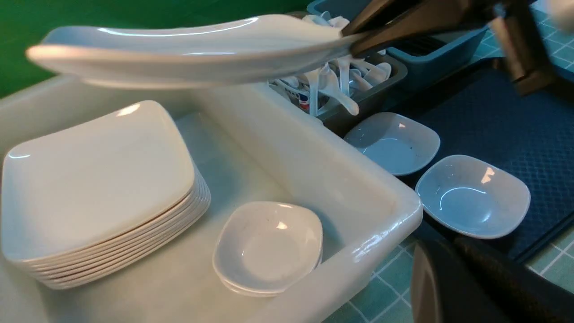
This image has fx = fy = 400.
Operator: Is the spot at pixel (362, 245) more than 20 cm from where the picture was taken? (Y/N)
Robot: Y.
